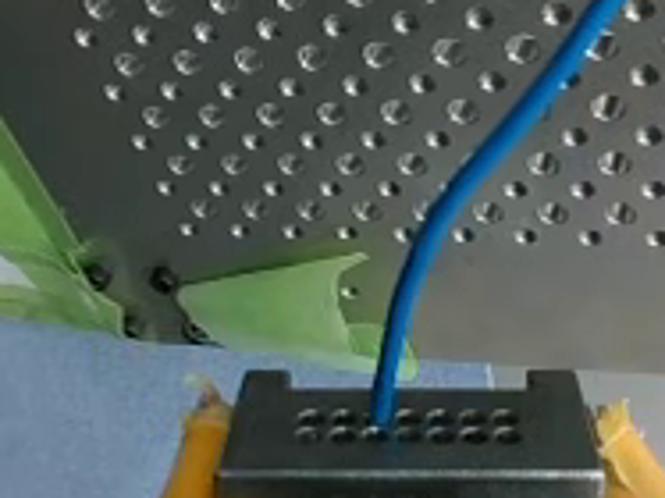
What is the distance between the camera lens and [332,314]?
14.58 inches

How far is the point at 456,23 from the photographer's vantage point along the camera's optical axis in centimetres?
28.1

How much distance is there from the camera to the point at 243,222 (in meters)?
0.369

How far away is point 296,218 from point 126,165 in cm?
6.0

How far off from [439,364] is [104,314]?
0.446 feet

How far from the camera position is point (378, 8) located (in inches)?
11.23

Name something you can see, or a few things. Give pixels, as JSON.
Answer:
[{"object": "thin blue cable", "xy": [520, 122]}]

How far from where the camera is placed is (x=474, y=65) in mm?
289

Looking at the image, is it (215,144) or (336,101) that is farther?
(215,144)

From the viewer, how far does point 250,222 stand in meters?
0.368

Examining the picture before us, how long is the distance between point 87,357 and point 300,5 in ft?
0.836

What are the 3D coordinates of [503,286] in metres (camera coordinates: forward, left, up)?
(0.354, -0.057, -0.012)

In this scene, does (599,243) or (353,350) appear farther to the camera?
(353,350)

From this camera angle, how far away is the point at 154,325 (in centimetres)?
43.0

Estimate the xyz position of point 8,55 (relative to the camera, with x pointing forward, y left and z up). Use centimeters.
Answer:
(34.1, 10.0, 6.0)

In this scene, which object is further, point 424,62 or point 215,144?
point 215,144

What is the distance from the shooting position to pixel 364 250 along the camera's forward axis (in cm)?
36.1

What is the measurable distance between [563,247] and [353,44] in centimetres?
9.3
